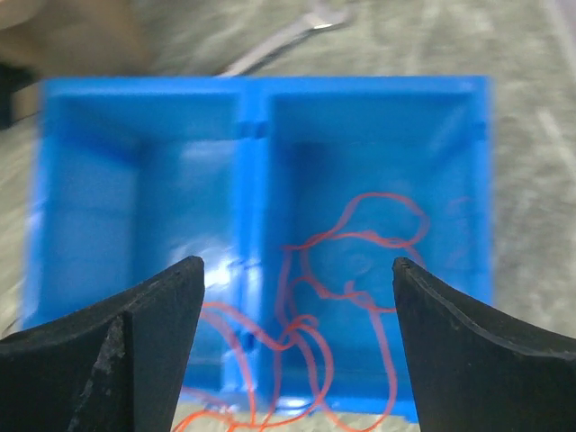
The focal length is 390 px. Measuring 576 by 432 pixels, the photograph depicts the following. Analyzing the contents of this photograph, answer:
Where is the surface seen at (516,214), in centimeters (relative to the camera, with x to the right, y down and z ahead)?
(20.3, -0.1, 33.5)

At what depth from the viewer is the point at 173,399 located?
4.62 inches

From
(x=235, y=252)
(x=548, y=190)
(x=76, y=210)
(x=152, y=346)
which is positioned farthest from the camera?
(x=548, y=190)

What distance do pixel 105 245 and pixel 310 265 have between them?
17.7 centimetres

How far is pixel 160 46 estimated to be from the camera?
393 mm

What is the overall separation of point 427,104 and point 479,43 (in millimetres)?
150

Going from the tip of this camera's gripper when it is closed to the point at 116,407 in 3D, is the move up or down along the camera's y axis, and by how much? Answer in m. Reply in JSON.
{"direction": "down", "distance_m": 0.023}

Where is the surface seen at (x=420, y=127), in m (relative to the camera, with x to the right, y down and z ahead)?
(0.105, -0.070, 0.302)

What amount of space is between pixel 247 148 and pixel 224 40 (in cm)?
18.5

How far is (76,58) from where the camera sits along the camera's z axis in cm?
31.4

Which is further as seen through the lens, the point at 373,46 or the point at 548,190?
the point at 373,46

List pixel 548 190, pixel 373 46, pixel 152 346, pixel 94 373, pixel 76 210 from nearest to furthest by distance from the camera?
pixel 94 373
pixel 152 346
pixel 76 210
pixel 548 190
pixel 373 46

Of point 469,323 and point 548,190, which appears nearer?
point 469,323

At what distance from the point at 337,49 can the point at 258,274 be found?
0.789 feet

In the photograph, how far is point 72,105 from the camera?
0.290 meters

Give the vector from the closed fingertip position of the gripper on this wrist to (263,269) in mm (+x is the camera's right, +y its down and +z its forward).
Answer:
(-19, 16, 99)

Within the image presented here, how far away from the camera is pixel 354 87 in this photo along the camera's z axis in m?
0.250

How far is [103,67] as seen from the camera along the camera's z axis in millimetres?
341

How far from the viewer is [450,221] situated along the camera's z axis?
11.27 inches

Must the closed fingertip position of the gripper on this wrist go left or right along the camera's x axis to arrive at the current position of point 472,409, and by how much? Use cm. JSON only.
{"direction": "right", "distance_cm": 3.2}

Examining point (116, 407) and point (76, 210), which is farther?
point (76, 210)

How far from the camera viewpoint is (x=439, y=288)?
0.338ft

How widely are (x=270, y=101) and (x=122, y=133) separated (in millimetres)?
164

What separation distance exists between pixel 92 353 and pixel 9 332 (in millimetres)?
399

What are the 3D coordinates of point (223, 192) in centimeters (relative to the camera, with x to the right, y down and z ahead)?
(-6.0, -2.2, 37.0)

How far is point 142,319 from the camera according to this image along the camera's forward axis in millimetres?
97

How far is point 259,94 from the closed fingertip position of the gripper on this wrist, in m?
0.147
